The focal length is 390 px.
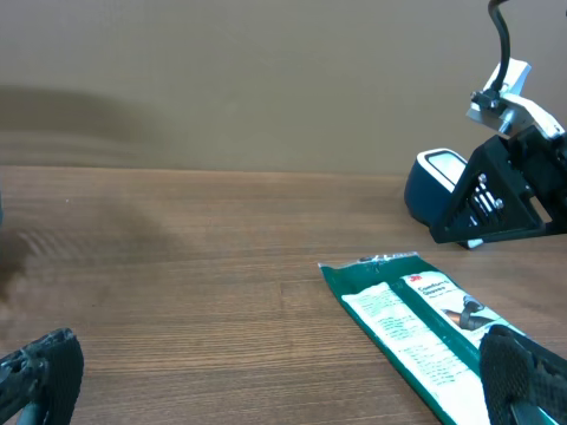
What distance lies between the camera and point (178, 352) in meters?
0.306

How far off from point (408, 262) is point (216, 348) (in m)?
0.239

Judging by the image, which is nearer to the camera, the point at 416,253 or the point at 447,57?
the point at 416,253

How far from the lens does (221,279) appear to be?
0.391 meters

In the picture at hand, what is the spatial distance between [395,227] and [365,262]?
0.119 meters

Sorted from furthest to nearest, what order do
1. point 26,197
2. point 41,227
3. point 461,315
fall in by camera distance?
1. point 26,197
2. point 41,227
3. point 461,315

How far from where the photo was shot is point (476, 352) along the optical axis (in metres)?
0.314

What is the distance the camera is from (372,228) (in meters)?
0.510

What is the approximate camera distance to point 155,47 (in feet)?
1.732

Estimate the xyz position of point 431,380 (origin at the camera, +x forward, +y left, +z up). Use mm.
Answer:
(286, -111, -127)

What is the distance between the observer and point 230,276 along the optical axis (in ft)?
1.292

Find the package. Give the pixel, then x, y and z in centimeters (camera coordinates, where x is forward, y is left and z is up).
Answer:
(411, 319), at (34.5, -11.6, -9.7)

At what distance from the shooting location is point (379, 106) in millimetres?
618

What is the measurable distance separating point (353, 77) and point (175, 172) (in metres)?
0.314

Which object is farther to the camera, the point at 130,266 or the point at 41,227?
the point at 41,227

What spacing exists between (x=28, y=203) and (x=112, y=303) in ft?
0.784

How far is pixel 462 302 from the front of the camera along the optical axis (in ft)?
1.192

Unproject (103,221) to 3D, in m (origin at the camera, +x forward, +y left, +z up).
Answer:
(0.464, 0.219, -0.011)
